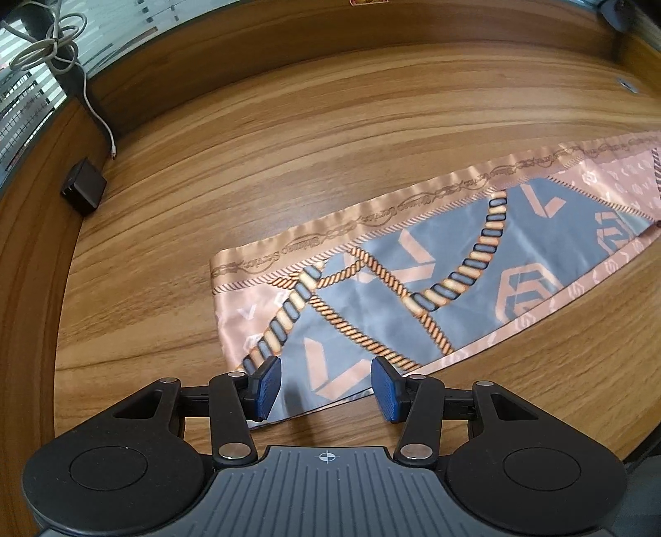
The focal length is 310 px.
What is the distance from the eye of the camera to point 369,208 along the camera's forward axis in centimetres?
22.4

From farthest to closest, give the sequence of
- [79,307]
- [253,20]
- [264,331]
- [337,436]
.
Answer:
1. [253,20]
2. [79,307]
3. [264,331]
4. [337,436]

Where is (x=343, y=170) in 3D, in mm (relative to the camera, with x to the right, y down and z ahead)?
(12, -90, 252)

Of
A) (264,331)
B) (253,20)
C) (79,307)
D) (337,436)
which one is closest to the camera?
(337,436)

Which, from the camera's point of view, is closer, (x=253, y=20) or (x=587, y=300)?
(x=587, y=300)

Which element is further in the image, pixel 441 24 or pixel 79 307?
pixel 441 24

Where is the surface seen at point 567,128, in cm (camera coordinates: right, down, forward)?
(27.2, -16.9, 24.3)

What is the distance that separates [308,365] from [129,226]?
0.816 feet

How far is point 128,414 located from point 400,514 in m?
0.07

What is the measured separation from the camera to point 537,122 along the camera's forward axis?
0.25 metres

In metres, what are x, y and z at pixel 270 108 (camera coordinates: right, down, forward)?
(-0.071, -0.204, 0.332)

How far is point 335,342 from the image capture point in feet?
0.60

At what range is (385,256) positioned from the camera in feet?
0.67

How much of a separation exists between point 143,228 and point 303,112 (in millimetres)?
213

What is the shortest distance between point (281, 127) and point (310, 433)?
0.958 feet

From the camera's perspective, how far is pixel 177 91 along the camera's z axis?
0.43 meters

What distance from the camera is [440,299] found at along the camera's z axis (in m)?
0.18

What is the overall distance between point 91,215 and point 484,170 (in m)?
0.45

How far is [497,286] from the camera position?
18.0 centimetres

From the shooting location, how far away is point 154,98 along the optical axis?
430 mm

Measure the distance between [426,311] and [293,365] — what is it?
0.09 meters

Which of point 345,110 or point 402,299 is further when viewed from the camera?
point 345,110

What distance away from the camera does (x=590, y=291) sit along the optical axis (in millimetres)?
163
